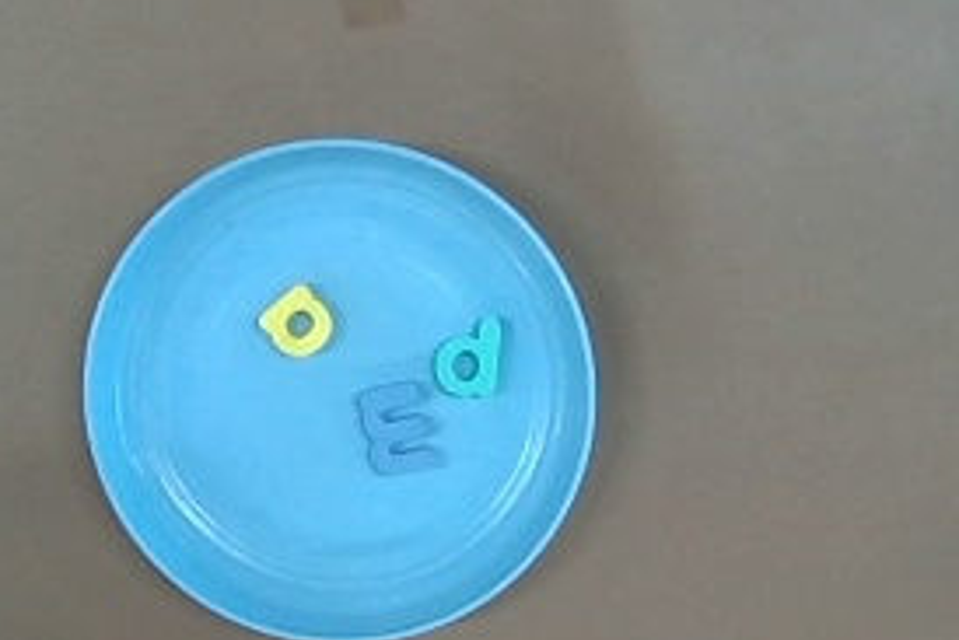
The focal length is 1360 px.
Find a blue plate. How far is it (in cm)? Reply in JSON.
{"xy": [344, 456], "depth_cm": 54.7}
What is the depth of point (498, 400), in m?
0.54
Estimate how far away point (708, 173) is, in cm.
53.5
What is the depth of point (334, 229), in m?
0.53
